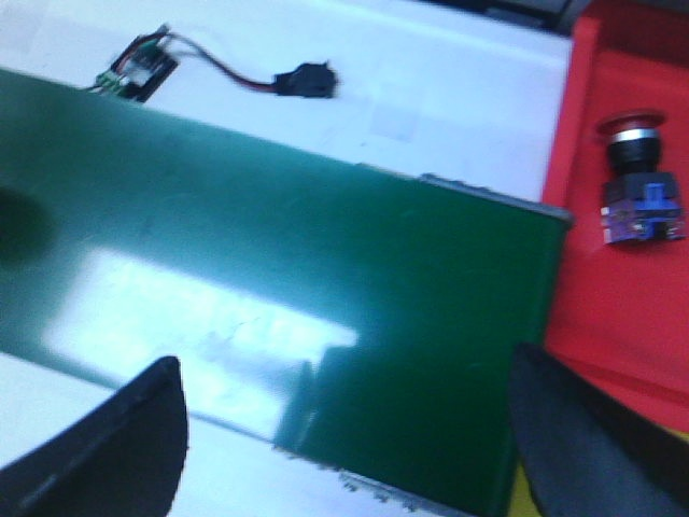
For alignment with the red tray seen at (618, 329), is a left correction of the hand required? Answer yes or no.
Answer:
No.
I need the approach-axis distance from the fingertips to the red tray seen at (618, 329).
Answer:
182 millimetres.
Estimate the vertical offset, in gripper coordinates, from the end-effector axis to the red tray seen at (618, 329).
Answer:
Down: 86 millimetres.
